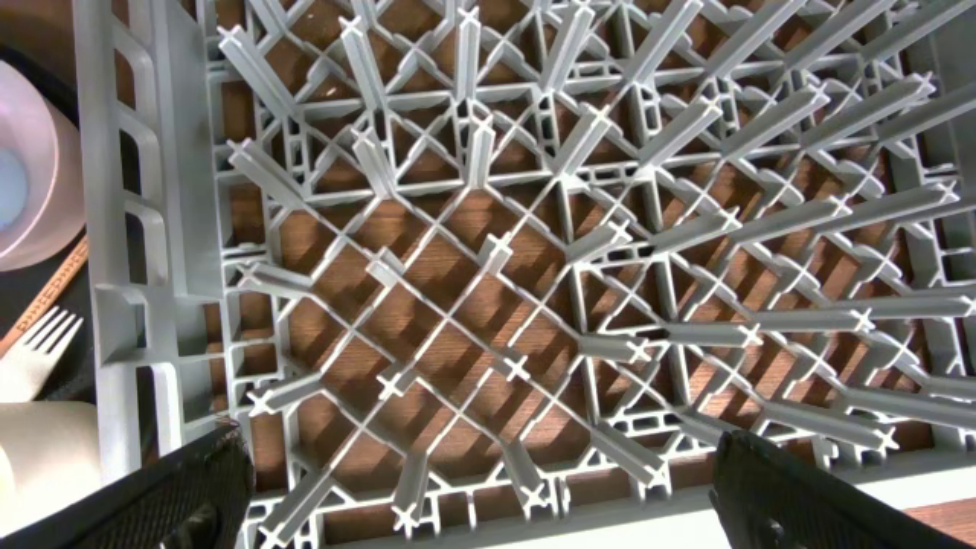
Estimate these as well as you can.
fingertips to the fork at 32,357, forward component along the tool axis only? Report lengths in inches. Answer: around 6.1 inches
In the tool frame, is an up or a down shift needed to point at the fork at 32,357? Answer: down
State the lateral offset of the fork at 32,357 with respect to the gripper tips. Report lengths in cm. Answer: 25.3 centimetres left
